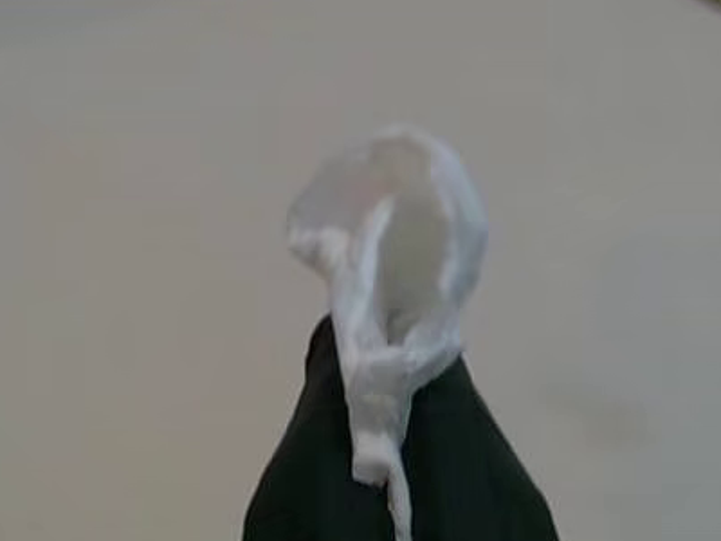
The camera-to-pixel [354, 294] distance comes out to 8 cm.
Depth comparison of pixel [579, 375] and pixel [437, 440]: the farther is pixel [579, 375].
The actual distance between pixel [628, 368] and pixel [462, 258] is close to 23 cm.
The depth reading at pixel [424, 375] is 7 cm.
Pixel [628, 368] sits 29 cm from the camera.
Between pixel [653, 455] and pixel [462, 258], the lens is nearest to pixel [462, 258].
